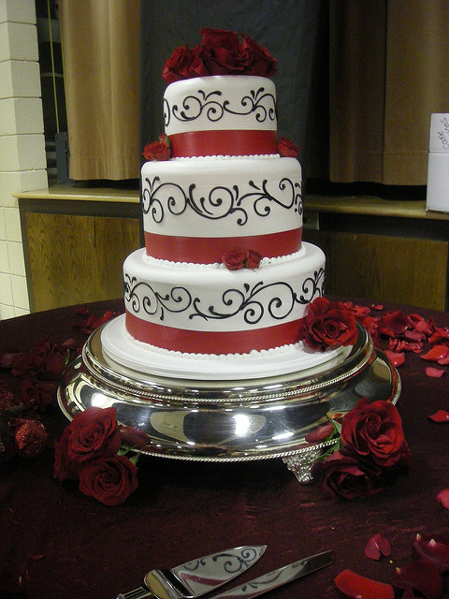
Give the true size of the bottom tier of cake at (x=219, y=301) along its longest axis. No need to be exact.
about 10 inches
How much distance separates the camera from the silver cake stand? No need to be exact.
about 42 inches
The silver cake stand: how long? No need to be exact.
about 16 inches
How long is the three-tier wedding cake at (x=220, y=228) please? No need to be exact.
about 18 inches
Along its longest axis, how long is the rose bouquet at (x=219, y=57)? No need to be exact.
about 5 inches
